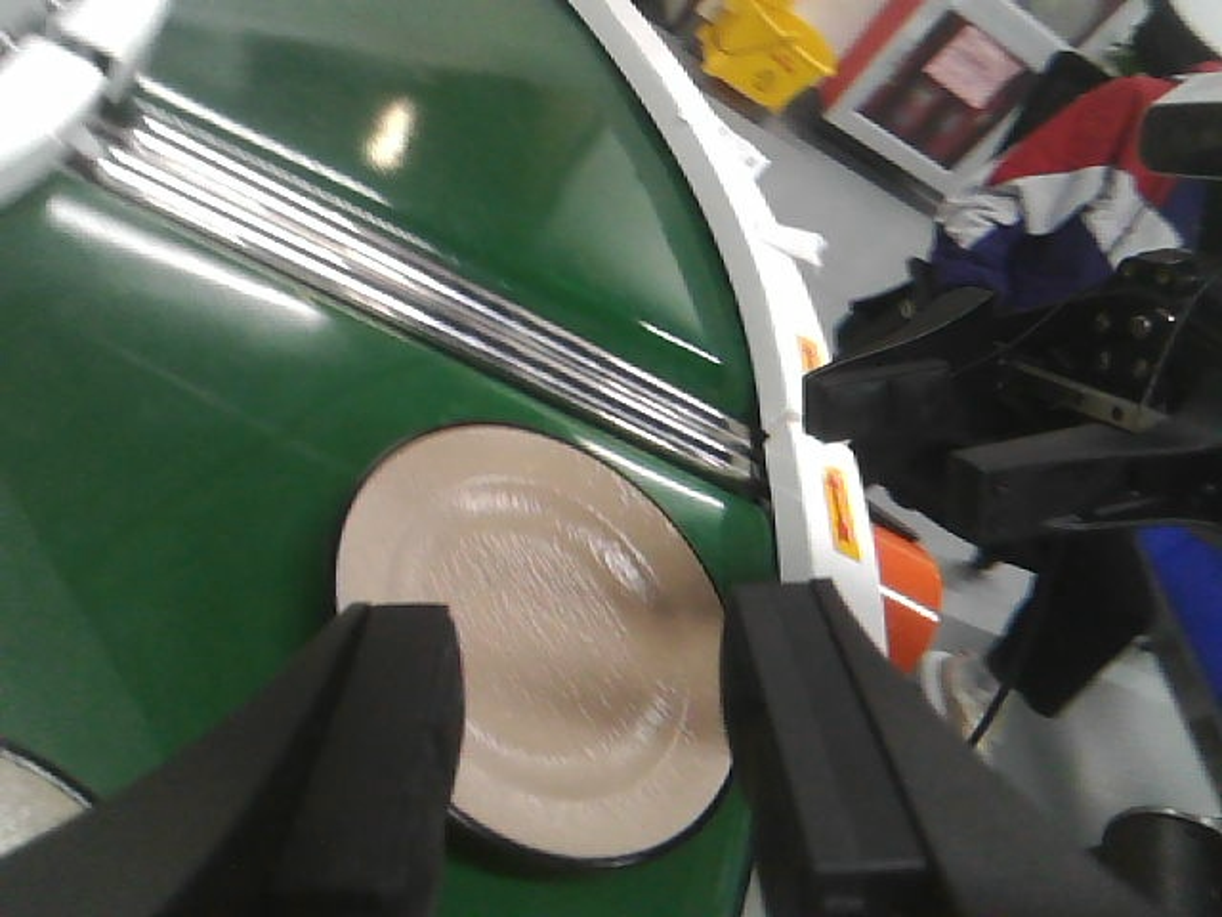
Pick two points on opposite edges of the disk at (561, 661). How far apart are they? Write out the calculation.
Actual size ≈ 22.8 cm
Edge pixels: (433, 431), (664, 845)
Apparent size = √((664 − 433)² + (845 − 431)²) = 474 px
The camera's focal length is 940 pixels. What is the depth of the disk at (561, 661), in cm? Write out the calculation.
Depth = focal length × actual size / apparent size = 940 × 22.8 / 474 = 45.2 cm
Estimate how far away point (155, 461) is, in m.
0.424
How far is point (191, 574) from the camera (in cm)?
40.0
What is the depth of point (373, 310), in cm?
56.8
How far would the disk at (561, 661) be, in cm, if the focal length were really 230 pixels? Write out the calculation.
Depth = focal length × actual size / apparent size = 230 × 22.8 / 474 = 11.1 cm
